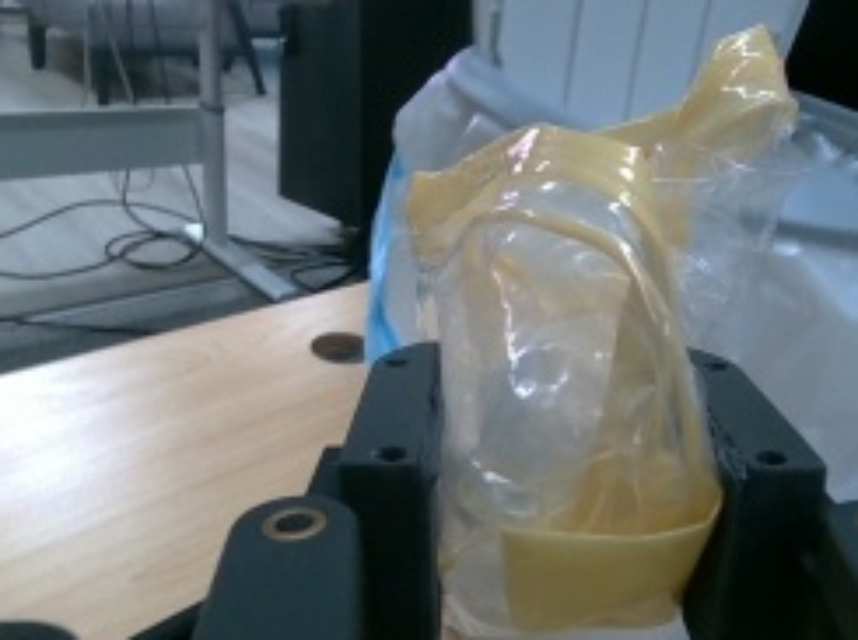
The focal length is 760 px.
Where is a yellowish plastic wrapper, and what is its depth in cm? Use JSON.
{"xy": [579, 494], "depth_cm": 9.0}
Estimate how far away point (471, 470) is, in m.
0.09
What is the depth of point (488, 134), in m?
0.24
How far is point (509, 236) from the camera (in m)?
0.10
